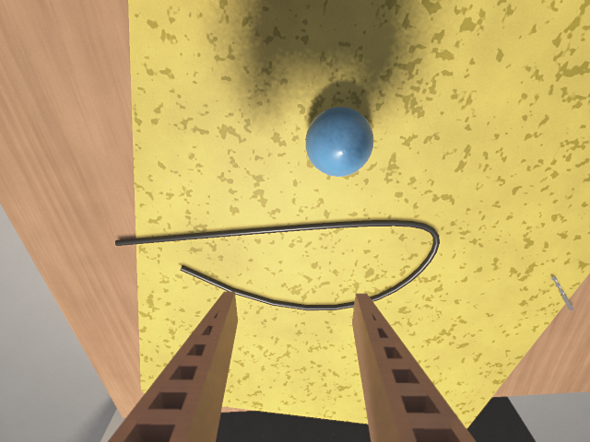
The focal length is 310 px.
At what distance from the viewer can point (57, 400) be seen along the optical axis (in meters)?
1.553

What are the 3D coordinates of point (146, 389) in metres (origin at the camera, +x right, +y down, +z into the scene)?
(-0.163, 0.185, 0.344)

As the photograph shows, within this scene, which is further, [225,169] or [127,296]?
[127,296]

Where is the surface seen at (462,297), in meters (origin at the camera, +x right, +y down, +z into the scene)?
(0.152, 0.070, 0.286)

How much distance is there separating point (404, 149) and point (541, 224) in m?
0.134

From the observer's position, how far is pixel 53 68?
20.0 centimetres

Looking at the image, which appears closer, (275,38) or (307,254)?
(275,38)

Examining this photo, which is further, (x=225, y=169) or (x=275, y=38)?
(x=225, y=169)

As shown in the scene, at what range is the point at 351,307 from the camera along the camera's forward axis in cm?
28.4

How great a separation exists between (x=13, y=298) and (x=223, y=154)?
1.531m

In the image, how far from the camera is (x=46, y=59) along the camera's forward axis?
0.647ft

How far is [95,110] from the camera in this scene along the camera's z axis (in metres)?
0.212

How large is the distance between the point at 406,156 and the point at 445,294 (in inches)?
5.49

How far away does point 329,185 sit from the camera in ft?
0.772

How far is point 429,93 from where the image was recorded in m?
0.206

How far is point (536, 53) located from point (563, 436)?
2379 mm

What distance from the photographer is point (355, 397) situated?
1.156 feet
